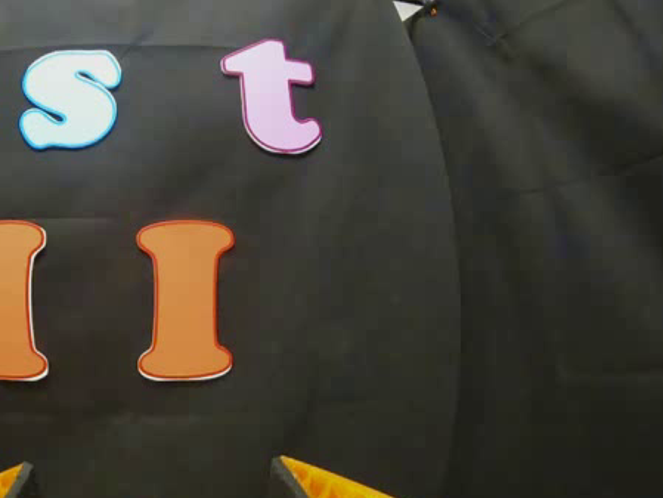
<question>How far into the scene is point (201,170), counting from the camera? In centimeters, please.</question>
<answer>Approximately 80.6 cm.</answer>
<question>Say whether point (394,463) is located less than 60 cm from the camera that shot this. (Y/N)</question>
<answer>N.</answer>
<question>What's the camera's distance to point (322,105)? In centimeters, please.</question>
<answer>Approximately 93.2 cm.</answer>
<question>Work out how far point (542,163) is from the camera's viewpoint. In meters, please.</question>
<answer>Approximately 0.843 m.</answer>
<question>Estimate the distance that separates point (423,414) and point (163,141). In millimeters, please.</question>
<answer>Approximately 788 mm.</answer>
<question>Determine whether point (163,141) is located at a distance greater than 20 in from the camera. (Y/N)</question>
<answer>Y.</answer>
